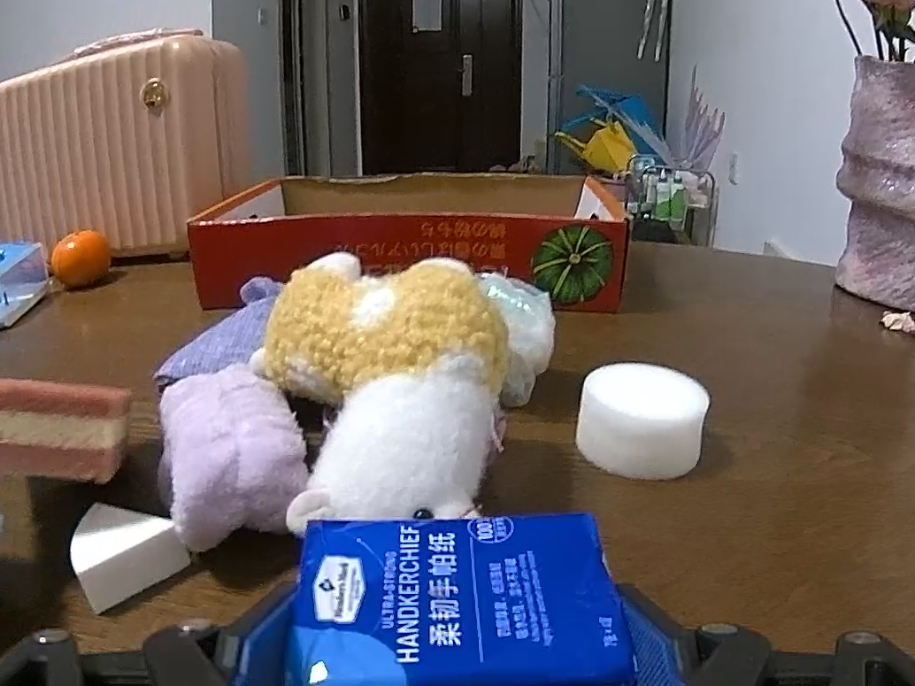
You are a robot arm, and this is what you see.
Which side of the image would the white foam disc move toward on its way to the blue handkerchief pack, the left or the right?
Left.
To bring the white foam wedge to the white foam disc, is the motion to the right or to the left in the image?
Right.
When the white foam disc is moved to the white foam wedge, is the motion up or down in the image?
Down.
With the white foam disc as the destination, does the blue handkerchief pack travel closer to the camera or farther from the camera?
Farther.
If someone slid the blue handkerchief pack over to the white foam disc, would it travel up or down in the frame?
Up.
Can you tell whether the white foam wedge is farther from the camera or closer to it than the blue handkerchief pack?
Farther.
Does the white foam disc measure narrower than 4.2 inches?
Yes.
